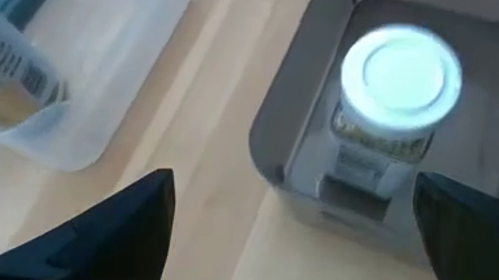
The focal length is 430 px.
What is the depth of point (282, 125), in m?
0.233
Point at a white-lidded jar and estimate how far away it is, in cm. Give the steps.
Position in the image: (402, 72)
Edges: (341, 88), (436, 125)
Apparent span = √((436 − 341)² + (125 − 88)²) = 102 px
Physical span ≈ 3.8 cm
Depth = focal length × physical span ÷ apparent span = 430 × 3.8 ÷ 102 = 16.0 cm
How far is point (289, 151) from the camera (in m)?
0.266
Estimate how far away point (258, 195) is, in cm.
26.5
